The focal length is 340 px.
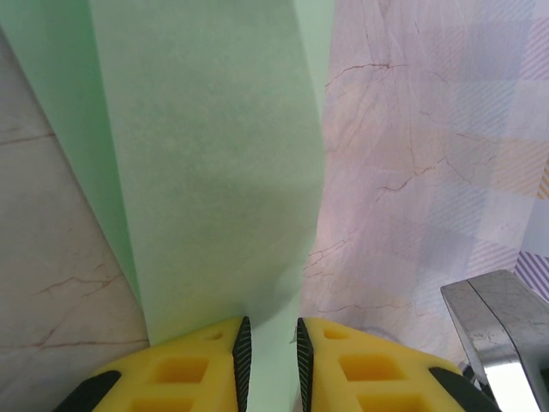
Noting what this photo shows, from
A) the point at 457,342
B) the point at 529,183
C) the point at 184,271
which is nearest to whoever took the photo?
the point at 184,271

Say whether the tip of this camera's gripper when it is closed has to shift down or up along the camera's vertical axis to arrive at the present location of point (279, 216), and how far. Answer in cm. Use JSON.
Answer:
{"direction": "up", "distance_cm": 3.2}

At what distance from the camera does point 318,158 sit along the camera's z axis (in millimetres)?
100

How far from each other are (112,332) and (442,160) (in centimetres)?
16.9

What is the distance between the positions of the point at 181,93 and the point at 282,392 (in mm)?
104

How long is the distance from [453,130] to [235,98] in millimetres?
144

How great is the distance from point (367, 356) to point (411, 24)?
113mm

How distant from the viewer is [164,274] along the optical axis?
73 millimetres

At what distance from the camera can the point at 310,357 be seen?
73 millimetres

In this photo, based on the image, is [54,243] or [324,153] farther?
[324,153]

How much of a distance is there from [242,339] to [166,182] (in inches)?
1.59

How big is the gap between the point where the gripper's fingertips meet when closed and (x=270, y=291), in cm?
1.2

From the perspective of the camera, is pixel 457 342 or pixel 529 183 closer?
pixel 457 342

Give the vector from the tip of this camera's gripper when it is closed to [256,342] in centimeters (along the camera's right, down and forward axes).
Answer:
(-0.5, 0.6, 0.9)

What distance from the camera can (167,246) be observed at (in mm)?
72

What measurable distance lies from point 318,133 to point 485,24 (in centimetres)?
14.1

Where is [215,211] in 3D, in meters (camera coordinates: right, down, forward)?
(-0.013, 0.001, 0.079)

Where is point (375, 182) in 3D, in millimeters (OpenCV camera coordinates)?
(40, -9, 128)

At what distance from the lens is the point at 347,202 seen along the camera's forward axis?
4.65 inches

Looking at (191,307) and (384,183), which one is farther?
(384,183)

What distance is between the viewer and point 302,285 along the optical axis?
11.1 centimetres

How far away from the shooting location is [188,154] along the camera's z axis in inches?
2.76

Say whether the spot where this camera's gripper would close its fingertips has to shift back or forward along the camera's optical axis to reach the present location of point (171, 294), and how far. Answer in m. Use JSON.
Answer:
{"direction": "back", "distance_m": 0.017}

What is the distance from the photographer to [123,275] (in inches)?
2.59

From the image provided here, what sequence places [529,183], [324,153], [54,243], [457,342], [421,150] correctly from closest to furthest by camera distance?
[54,243]
[324,153]
[421,150]
[457,342]
[529,183]

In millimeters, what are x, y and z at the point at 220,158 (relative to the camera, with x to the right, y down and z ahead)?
(-11, -11, 76)

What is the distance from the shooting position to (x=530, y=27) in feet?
0.755
